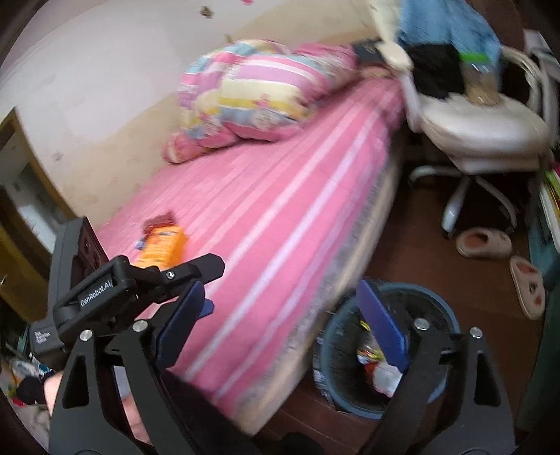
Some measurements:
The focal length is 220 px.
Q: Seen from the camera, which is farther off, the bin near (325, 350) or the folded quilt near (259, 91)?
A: the folded quilt
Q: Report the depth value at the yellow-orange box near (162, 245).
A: 38.1 centimetres
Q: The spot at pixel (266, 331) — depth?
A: 32.8 centimetres
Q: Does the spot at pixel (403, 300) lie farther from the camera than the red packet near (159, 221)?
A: no
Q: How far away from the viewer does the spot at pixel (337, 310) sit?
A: 40.4 centimetres
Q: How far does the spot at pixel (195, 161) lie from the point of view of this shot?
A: 104.8 centimetres
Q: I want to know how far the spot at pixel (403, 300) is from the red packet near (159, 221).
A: 63.3 centimetres
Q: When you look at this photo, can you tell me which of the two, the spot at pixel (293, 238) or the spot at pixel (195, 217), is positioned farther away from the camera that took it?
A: the spot at pixel (195, 217)
